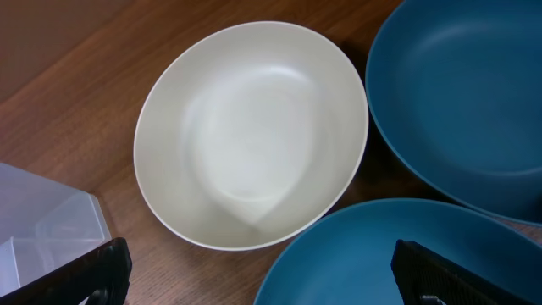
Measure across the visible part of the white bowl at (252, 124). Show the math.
True span ≈ 20.2 cm
Opposite edges: (163, 223), (338, 48)
Apparent span = √((338 - 163)² + (223 - 48)²) = 247 px
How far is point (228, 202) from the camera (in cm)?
25.5
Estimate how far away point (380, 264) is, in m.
0.20
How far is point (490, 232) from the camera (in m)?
0.17
